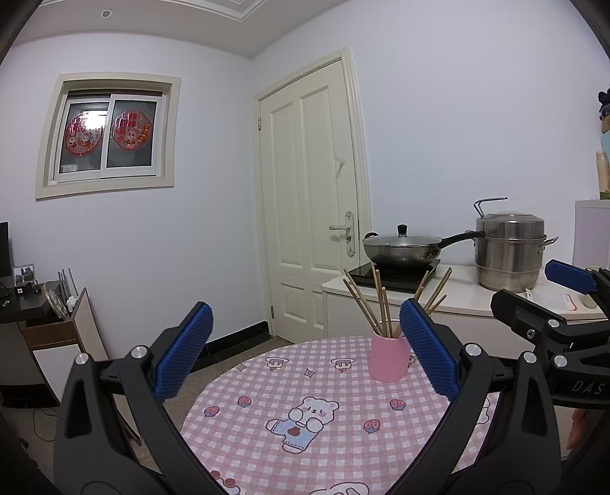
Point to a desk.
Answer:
(23,305)

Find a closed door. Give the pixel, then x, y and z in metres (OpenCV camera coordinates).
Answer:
[313,213], at (0.038, -0.134, 1.479)

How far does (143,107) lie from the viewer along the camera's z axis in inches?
47.76

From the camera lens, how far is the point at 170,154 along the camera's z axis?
53.33 inches

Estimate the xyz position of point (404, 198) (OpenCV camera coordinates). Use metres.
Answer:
(0.473, -0.179, 1.075)

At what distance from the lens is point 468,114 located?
2.577 feet

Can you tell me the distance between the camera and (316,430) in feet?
0.902

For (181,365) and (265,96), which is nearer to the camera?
(181,365)

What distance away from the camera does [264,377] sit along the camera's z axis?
42.4cm

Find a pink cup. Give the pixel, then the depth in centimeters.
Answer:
(388, 360), 37.3 centimeters

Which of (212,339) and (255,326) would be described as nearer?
(212,339)

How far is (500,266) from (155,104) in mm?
2144

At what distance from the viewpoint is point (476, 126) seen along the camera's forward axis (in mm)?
773

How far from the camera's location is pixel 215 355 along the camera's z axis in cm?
155.4

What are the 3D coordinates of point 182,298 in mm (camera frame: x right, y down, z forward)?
(-861, 441, 1433)

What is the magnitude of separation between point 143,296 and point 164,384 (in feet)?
5.180

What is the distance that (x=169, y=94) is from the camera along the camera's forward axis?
128.2 cm

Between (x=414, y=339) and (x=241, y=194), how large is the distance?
5.934ft

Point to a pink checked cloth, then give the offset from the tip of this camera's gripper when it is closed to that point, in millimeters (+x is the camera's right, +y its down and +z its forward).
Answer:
(324,419), offset (29, 269, 170)

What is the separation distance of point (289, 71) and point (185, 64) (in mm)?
849
